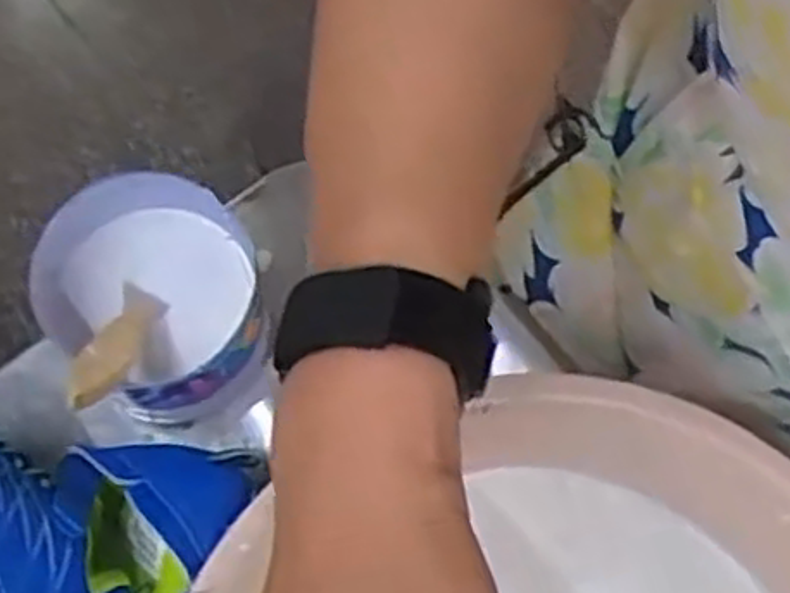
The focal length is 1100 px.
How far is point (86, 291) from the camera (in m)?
0.514
